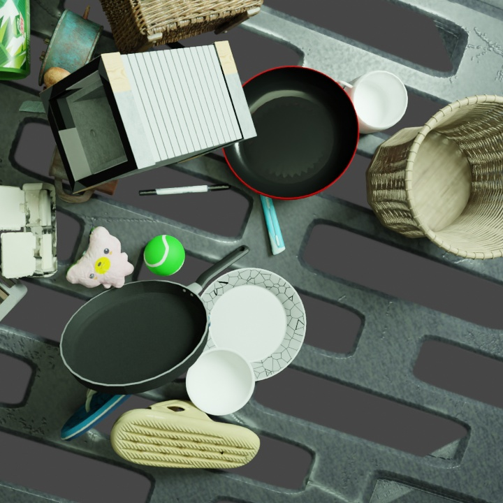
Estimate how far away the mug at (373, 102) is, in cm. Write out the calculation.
Edges: (366, 72), (389, 127)
Real size parallel to the image plane ≈ 9.6 cm
Size in pixels = √((389 - 366)² + (127 - 72)²) = 60 px
Focal length ≈ 640 px
Distance = focal length × real size / size in pixels = 640 × 9.6 / 60 = 102.4 cm
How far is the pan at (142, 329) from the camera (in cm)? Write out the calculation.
Edges: (64, 364), (247, 247)
Real size parallel to the image plane ≈ 33.5 cm
Size in pixels = √((247 - 64)² + (364 - 247)²) = 217 px
Distance = focal length × real size / size in pixels = 640 × 33.5 / 217 = 98.8 cm
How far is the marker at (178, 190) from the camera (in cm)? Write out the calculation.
Edges: (138, 193), (231, 187)
Real size parallel to the image plane ≈ 15.1 cm
Size in pixels = √((231 - 138)² + (193 - 187)²) = 93 px
Distance = focal length × real size / size in pixels = 640 × 15.1 / 93 = 103.9 cm
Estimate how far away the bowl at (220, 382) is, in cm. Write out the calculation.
Edges: (185, 382), (255, 382)
Real size parallel to the image plane ≈ 11.4 cm
Size in pixels = 255 - 185 = 70 px
Distance = focal length × real size / size in pixels = 640 × 11.4 / 70 = 104.2 cm
